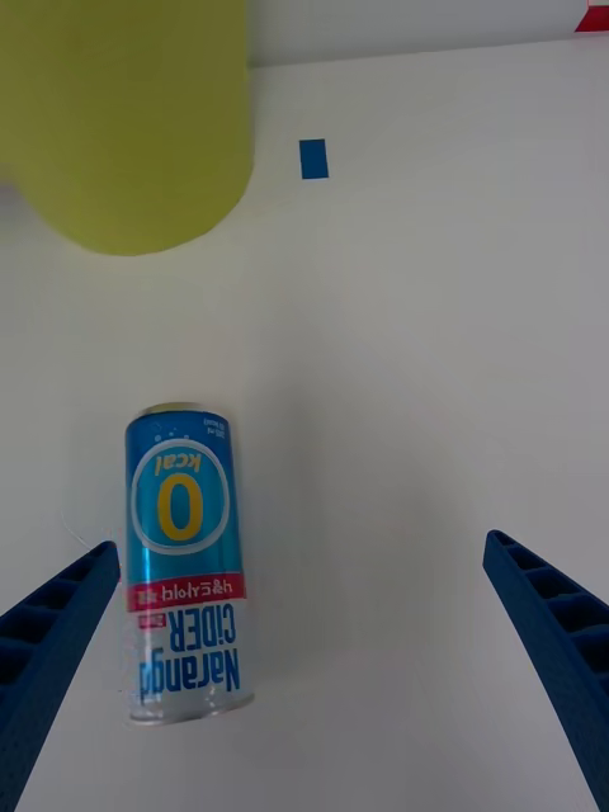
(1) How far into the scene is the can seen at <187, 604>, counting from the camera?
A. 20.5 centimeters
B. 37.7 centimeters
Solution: A
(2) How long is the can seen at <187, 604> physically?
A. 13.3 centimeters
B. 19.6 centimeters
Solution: A
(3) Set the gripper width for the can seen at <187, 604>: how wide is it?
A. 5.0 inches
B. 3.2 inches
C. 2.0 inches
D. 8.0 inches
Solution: C
